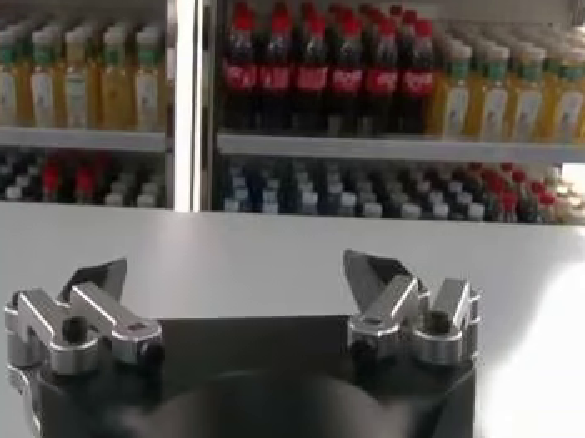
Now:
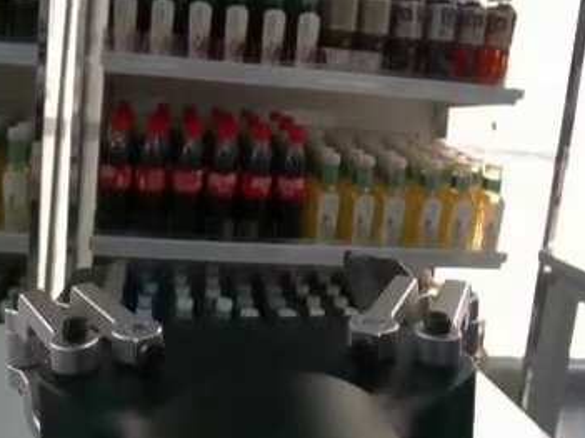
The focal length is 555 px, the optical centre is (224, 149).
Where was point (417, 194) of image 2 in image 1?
[555, 86]
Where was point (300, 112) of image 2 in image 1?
[427, 3]
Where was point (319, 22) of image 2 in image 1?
out of view
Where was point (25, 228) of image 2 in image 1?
[159, 128]
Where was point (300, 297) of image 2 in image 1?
[422, 193]
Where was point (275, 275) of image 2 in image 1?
[394, 172]
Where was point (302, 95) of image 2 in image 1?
out of view
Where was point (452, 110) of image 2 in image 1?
out of view
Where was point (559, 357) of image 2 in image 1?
out of view
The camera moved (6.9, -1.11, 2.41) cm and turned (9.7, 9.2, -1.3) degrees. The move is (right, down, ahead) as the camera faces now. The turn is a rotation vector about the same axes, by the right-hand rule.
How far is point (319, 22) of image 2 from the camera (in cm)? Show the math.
Match in image 1: out of view, so can't triangulate
Depth ≈ 110.5 cm
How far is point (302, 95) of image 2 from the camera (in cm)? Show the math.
Match in image 1: out of view, so can't triangulate
Depth ≈ 143.2 cm
